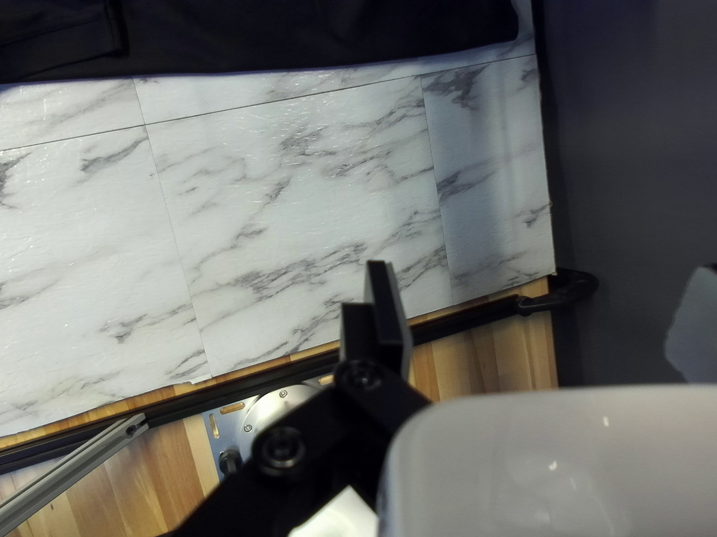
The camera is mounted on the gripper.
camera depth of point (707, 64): 52.1 cm
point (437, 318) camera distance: 65.7 cm
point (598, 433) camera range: 7.6 cm
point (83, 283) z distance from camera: 50.5 cm
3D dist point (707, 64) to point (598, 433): 57.4 cm
